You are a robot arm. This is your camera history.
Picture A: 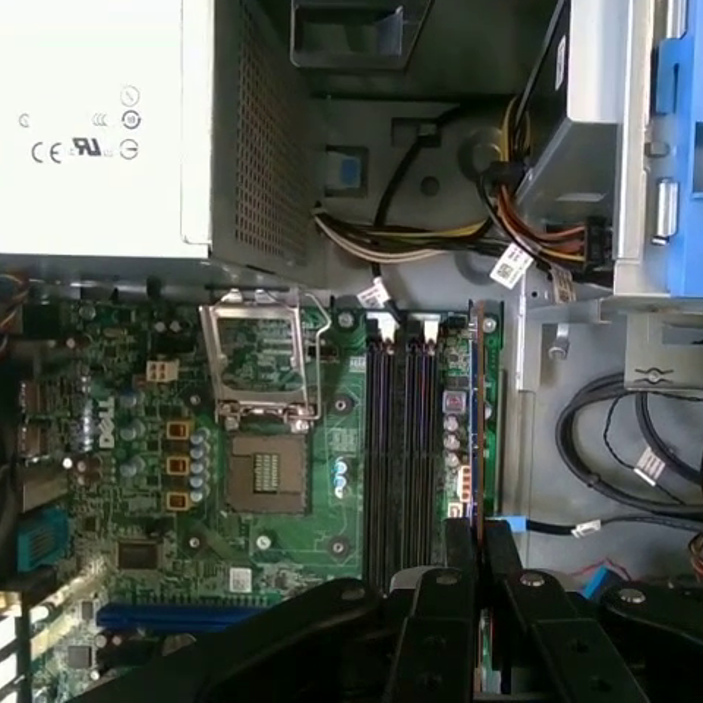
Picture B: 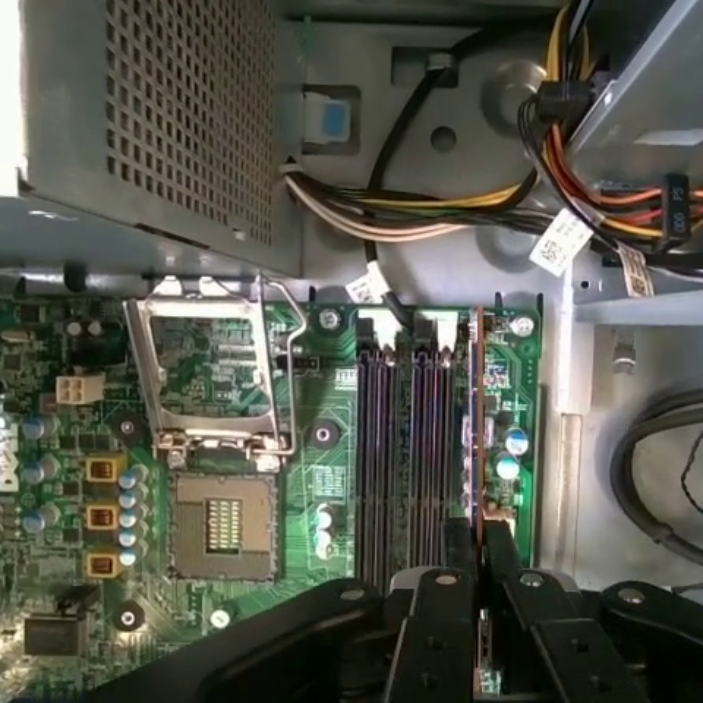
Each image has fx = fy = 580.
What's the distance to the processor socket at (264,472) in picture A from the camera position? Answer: 11.8 inches
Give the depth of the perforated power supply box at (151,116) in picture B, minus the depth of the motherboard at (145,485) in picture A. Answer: -7.7 inches
